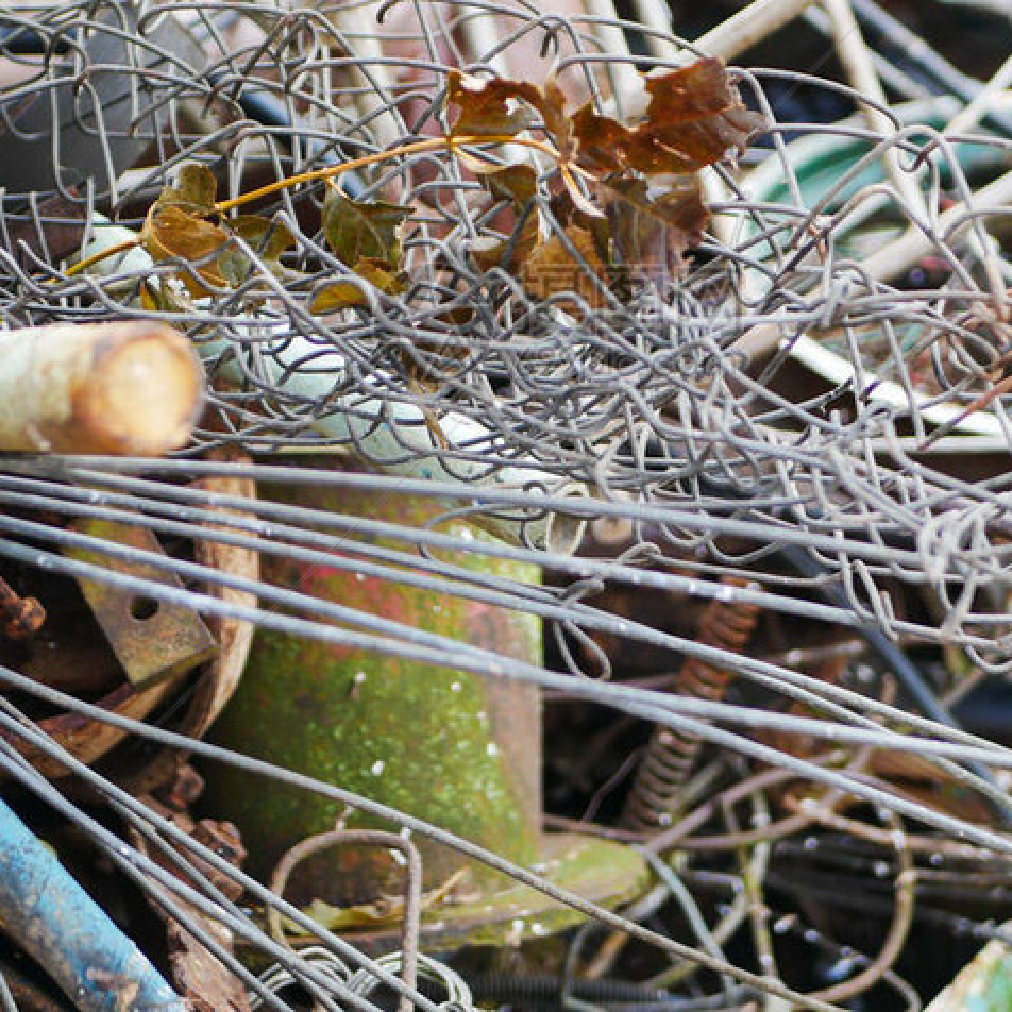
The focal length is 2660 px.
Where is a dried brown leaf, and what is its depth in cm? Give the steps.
Position in the image: (670, 126)
Edge pixels: (577, 156), (743, 105)
Apparent size = √((743 - 577)² + (156 - 105)²) = 174 px
Real size ≈ 7.4 cm
Distance = focal length × real size / apparent size = 2660 × 7.4 / 174 = 113.1 cm
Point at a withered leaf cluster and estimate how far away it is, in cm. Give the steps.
Position in the image: (519, 162)
Edge pixels: (154, 256), (749, 137)
Apparent size = √((749 - 154)² + (256 - 137)²) = 607 px
Real size ≈ 26.1 cm
Distance = focal length × real size / apparent size = 2660 × 26.1 / 607 = 114.4 cm
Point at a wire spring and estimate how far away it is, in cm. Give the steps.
Position in the image: (696, 687)
Edge pixels: (638, 830), (745, 579)
Apparent size = √((745 - 638)² + (830 - 579)²) = 273 px
Real size ≈ 15.3 cm
Distance = focal length × real size / apparent size = 2660 × 15.3 / 273 = 149.1 cm
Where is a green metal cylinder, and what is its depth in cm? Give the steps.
Position in the image: (383, 713)
Edge pixels: (358, 904), (409, 496)
Apparent size = √((409 - 358)² + (904 - 496)²) = 411 px
Real size ≈ 20.8 cm
Distance = focal length × real size / apparent size = 2660 × 20.8 / 411 = 134.6 cm
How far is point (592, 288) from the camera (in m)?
1.15
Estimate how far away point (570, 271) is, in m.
1.15
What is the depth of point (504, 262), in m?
1.14
